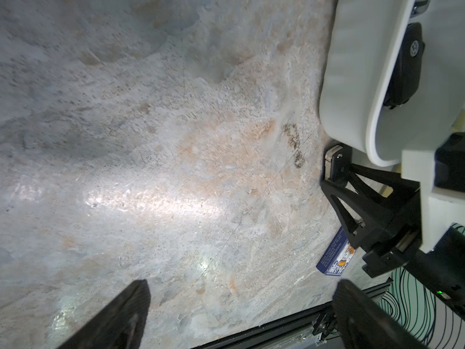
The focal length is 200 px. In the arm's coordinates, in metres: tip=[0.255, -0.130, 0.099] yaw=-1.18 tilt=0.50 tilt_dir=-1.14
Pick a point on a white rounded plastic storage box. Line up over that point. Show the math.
White rounded plastic storage box: at (461, 24)
Where the gripper would land: (189, 197)
Error right in the image ≈ 0.278 m
Error up in the image ≈ 0.131 m
Image right, in the arm's axes = (cos(yaw), sin(yaw)) = (cos(-1.18), sin(-1.18)) = (0.381, -0.925)
Image up, in the arm's axes = (-sin(yaw), cos(yaw)) = (0.925, 0.381)
Move = error right × image right + error up × image up = 0.278 × (0.381, -0.925) + 0.131 × (0.925, 0.381) = (0.227, -0.207) m
Goal = tip + move = (0.255, -0.130) + (0.227, -0.207) = (0.482, -0.337) m
Length of the move = √(0.227² + (-0.207)²) = 0.307 m
Already lined up (within 0.02 m)? 0.307 ≥ 0.02, so no
